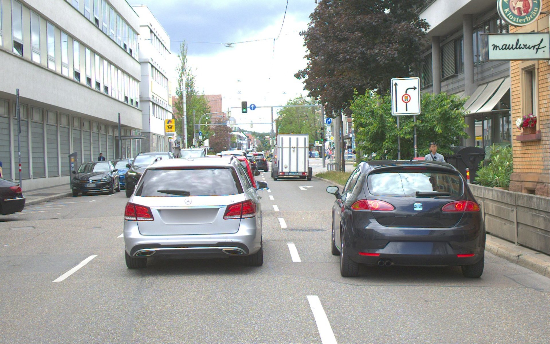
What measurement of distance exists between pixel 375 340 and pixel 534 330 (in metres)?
1.50

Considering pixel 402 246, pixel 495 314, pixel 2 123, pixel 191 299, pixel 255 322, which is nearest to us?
pixel 255 322

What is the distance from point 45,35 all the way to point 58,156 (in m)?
8.17

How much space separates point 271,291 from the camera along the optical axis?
10804 mm

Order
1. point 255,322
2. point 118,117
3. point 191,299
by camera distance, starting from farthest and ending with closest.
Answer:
1. point 118,117
2. point 191,299
3. point 255,322

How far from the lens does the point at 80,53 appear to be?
52.5m

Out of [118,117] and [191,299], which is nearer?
[191,299]

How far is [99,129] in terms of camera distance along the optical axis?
6259 cm

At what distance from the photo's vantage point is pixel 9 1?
124 feet

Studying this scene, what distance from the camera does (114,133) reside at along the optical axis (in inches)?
2724

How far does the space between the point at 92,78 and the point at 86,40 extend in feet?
8.70

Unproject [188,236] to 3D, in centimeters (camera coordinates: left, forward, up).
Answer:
(104, 1215, -84)

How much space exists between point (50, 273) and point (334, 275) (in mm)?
3995

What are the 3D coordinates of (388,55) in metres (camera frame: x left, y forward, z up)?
(-4.43, 37.70, 4.31)

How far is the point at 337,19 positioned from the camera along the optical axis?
40.6 meters

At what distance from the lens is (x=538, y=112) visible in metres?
20.2

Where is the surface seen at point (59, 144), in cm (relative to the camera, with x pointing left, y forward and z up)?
(1097, 5035, 125)

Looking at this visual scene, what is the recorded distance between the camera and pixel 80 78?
52.2 m

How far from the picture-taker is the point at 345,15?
40633 mm

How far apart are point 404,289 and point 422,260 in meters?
0.39

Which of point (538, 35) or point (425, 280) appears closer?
point (425, 280)

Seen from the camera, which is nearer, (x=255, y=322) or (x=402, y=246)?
(x=255, y=322)

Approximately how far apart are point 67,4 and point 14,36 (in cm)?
1014
